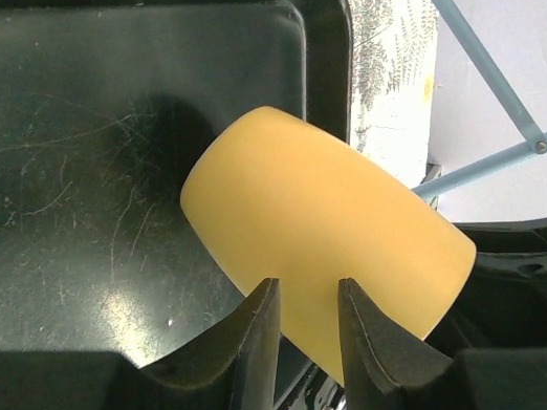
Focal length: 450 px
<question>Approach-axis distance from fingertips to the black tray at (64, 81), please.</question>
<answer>1.7 in.</answer>
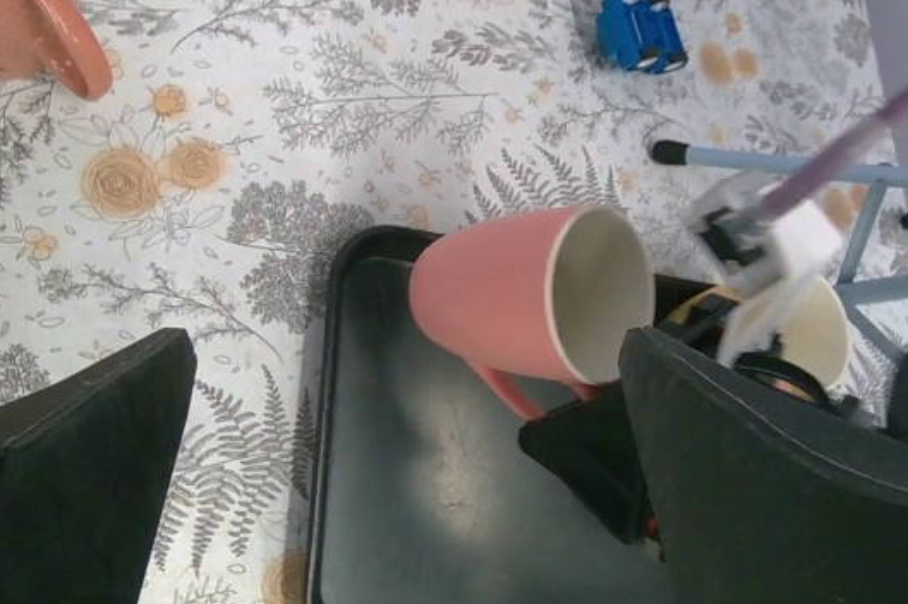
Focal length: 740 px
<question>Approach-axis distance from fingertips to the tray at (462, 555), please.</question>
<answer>2.3 in.</answer>
